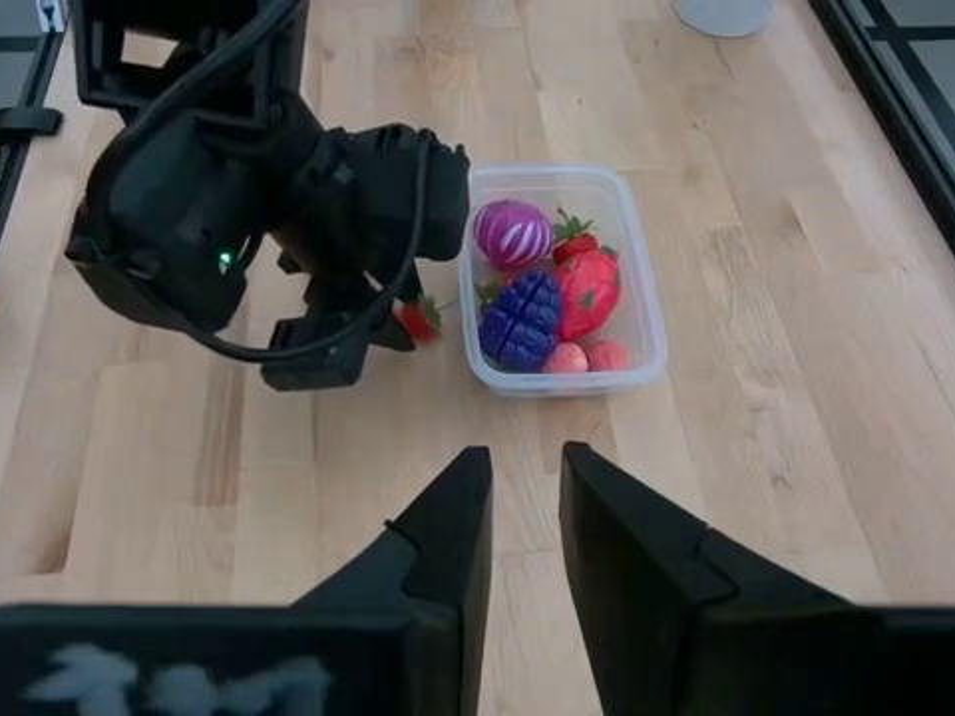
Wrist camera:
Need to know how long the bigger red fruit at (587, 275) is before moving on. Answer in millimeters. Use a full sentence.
The length of the bigger red fruit at (587, 275) is about 54 millimeters.
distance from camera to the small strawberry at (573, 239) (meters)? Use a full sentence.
The small strawberry at (573, 239) lies at roughly 0.449 meters from the camera.
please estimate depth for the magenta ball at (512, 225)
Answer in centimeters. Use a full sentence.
The magenta ball at (512, 225) has a depth from the camera of 42.8 centimeters.
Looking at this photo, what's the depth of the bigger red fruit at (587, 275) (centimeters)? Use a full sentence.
From the viewpoint of this photo, the bigger red fruit at (587, 275) is 41.0 centimeters away.
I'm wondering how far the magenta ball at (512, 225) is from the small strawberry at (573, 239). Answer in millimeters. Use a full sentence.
The distance separating the small strawberry at (573, 239) and the magenta ball at (512, 225) is roughly 50 millimeters.
